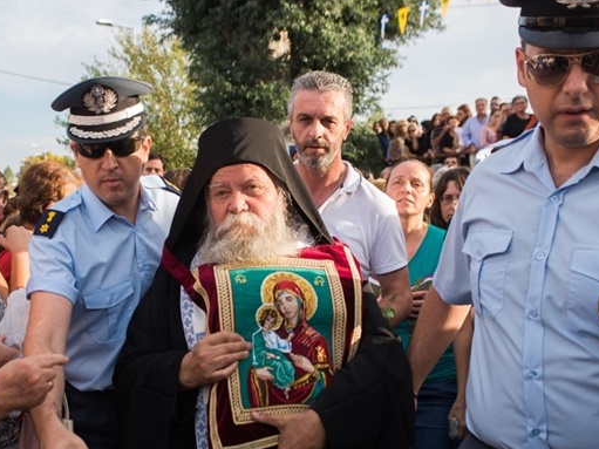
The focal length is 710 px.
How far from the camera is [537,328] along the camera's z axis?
84.2 inches

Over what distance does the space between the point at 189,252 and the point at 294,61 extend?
568 inches

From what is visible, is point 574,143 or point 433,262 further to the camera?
point 433,262

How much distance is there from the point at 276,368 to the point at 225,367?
7.5 inches

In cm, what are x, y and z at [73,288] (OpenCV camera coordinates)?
(-90, 26, 281)

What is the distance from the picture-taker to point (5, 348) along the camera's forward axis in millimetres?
2854

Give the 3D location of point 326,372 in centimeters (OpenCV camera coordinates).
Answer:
(10, 55, 268)

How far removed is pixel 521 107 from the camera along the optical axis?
37.8ft

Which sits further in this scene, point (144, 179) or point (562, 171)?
point (144, 179)

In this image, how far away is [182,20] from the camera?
55.7 feet

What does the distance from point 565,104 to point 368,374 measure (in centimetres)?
116

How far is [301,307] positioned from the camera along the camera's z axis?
267cm

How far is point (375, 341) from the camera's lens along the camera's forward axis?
273 centimetres

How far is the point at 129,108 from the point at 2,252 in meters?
2.08

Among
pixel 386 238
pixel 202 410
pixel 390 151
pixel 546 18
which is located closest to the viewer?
pixel 546 18

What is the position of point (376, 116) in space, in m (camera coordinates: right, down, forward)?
(2.16, -3.03, 20.22)

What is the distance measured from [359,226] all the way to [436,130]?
10516 millimetres

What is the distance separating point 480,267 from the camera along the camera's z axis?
236cm

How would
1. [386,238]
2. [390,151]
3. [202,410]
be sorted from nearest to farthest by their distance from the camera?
[202,410], [386,238], [390,151]

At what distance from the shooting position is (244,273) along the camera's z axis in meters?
2.70

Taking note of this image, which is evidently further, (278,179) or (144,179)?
(144,179)

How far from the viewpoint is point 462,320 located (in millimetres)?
2919

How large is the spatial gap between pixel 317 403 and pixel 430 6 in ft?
55.5
